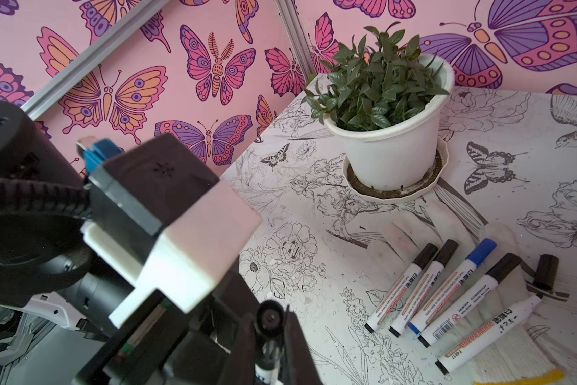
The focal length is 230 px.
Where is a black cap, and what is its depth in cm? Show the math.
Pixel: (449, 247)
Edge pixels: (439, 262), (454, 240)
Apparent size = sqrt((454 - 439)^2 + (262 - 240)^2) = 27 px
True size: about 3.3 cm
Distance = focal length * true size / apparent size = 230 * 3.3 / 27 = 28.1 cm
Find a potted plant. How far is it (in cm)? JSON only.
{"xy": [382, 102], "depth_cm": 30.1}
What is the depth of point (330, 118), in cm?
34.8
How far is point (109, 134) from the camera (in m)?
0.581
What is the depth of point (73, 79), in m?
0.487
